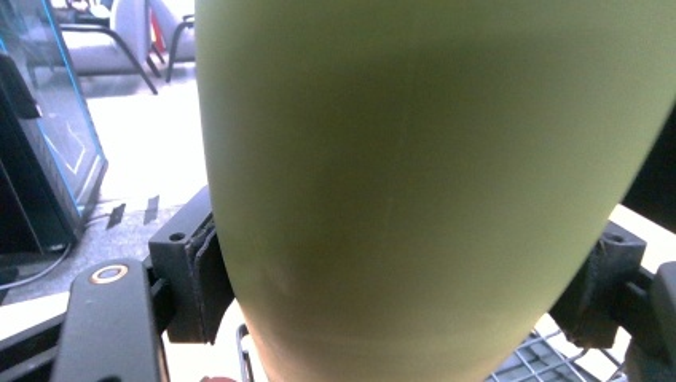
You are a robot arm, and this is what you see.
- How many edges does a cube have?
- A cube has twelve edges.
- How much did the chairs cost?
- The photo can't show what the chairs cost.
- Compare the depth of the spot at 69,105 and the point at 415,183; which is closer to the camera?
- The point at 415,183.
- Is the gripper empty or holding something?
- Holding something
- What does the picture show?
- A smooth, green, tapered object fills the view between dark gripper jaws, with chairs and a wire rack in the background.
